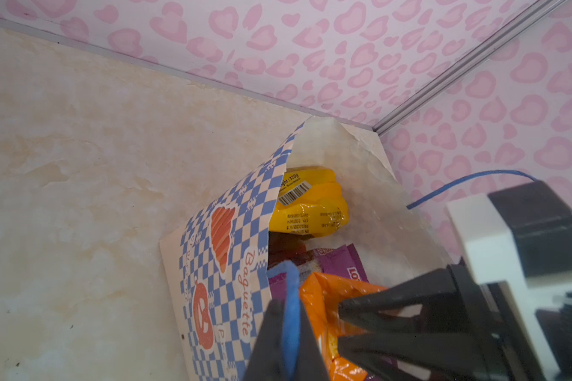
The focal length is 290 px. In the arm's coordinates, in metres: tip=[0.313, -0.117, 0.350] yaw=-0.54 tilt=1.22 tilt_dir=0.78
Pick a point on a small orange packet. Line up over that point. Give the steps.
Small orange packet: at (323, 291)
Going straight down, the gripper lands at: (100, 375)
Gap right in the picture ~ 0.103 m
Gap up in the picture ~ 0.041 m
Picture right, in the arm's axes = (cos(yaw), sin(yaw)) = (cos(-0.54), sin(-0.54)) = (0.858, -0.514)
Picture up, in the arm's axes = (-sin(yaw), cos(yaw)) = (0.514, 0.858)
Move = gap right * picture right + gap up * picture up = 0.103 * (0.858, -0.514) + 0.041 * (0.514, 0.858) = (0.109, -0.018) m
New position = tip + move = (0.313, -0.117) + (0.109, -0.018) = (0.422, -0.135) m
Distance to move = sqrt(0.109**2 + (-0.018)**2) = 0.110 m
Lined up to begin with (within 0.02 m)? 0.110 >= 0.02, so no
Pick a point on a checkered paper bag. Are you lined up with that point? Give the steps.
Checkered paper bag: at (215, 251)
Going straight down, the gripper lands at: (100, 375)
Gap right in the picture ~ 0.030 m
Gap up in the picture ~ 0.069 m
Picture right, in the arm's axes = (cos(yaw), sin(yaw)) = (cos(-0.54), sin(-0.54)) = (0.858, -0.514)
Picture up, in the arm's axes = (-sin(yaw), cos(yaw)) = (0.514, 0.858)
Move = gap right * picture right + gap up * picture up = 0.030 * (0.858, -0.514) + 0.069 * (0.514, 0.858) = (0.061, 0.044) m
New position = tip + move = (0.313, -0.117) + (0.061, 0.044) = (0.374, -0.073) m
Distance to move = sqrt(0.061**2 + 0.044**2) = 0.075 m
Lined up (within 0.02 m)? 0.075 >= 0.02, so no
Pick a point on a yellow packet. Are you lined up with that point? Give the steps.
Yellow packet: at (312, 207)
Going straight down, the gripper lands at: (100, 375)
Gap right in the picture ~ 0.133 m
Gap up in the picture ~ 0.136 m
Picture right, in the arm's axes = (cos(yaw), sin(yaw)) = (cos(-0.54), sin(-0.54)) = (0.858, -0.514)
Picture up, in the arm's axes = (-sin(yaw), cos(yaw)) = (0.514, 0.858)
Move = gap right * picture right + gap up * picture up = 0.133 * (0.858, -0.514) + 0.136 * (0.514, 0.858) = (0.184, 0.048) m
New position = tip + move = (0.313, -0.117) + (0.184, 0.048) = (0.497, -0.069) m
Distance to move = sqrt(0.184**2 + 0.048**2) = 0.190 m
Lined up (within 0.02 m)? 0.190 >= 0.02, so no
